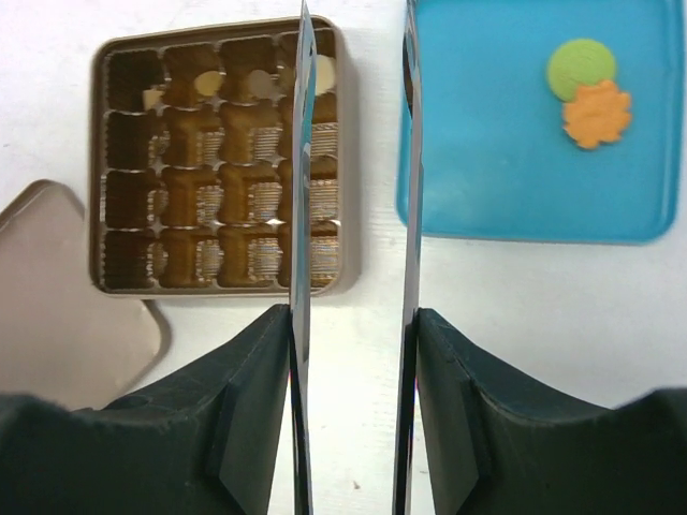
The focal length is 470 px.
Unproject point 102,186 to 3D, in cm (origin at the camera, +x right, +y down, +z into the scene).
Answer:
(-17.1, -5.1, 33.6)

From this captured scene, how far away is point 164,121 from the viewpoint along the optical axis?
0.36m

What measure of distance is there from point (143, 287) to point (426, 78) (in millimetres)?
262

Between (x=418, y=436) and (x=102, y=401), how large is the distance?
0.25 meters

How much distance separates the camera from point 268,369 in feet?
0.35

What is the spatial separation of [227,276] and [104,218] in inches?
3.71

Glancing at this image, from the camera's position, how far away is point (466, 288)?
328mm

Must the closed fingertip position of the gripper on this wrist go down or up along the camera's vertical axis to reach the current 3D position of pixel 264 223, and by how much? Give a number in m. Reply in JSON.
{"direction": "up", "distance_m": 0.043}

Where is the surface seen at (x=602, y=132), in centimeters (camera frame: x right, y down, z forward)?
(17.2, -8.3, 30.0)

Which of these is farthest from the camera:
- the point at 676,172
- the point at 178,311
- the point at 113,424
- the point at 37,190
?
the point at 37,190

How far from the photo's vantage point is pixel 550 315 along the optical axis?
31.5 centimetres

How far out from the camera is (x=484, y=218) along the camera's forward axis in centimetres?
32.6

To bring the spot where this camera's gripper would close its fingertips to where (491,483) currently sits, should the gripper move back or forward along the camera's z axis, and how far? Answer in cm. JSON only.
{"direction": "back", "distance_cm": 8.6}

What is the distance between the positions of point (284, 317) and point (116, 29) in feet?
1.26

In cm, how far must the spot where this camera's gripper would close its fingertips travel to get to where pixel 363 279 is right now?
19.5

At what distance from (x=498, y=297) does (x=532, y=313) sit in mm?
25

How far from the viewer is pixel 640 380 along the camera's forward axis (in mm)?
301

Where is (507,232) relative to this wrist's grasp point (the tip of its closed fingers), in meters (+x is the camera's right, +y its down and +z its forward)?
(0.113, -0.036, 0.173)

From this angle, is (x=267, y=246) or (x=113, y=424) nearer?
(x=113, y=424)

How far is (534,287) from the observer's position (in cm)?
31.8

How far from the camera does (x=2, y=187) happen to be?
0.41 metres

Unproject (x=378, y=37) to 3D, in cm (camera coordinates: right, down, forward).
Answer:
(2.7, -16.7, 35.1)

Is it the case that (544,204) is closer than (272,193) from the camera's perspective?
Yes

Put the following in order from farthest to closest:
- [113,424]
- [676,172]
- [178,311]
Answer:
1. [178,311]
2. [676,172]
3. [113,424]

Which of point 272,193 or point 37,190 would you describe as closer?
point 272,193

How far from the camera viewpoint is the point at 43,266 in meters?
0.40

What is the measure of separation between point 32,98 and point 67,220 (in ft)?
0.39
